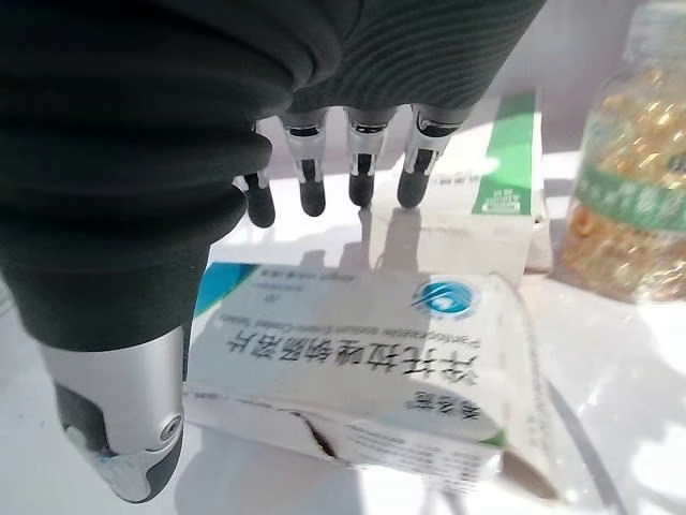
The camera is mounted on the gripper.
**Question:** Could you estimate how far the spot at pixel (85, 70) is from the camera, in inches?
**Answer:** 1.5 inches

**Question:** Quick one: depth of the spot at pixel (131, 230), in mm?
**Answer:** 49 millimetres

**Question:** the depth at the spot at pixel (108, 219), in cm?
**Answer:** 4.7 centimetres

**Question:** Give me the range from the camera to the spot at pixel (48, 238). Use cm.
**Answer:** 4.5 centimetres

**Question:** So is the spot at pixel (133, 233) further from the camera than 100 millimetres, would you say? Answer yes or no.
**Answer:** No

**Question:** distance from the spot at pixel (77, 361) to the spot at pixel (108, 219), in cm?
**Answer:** 2.7 centimetres

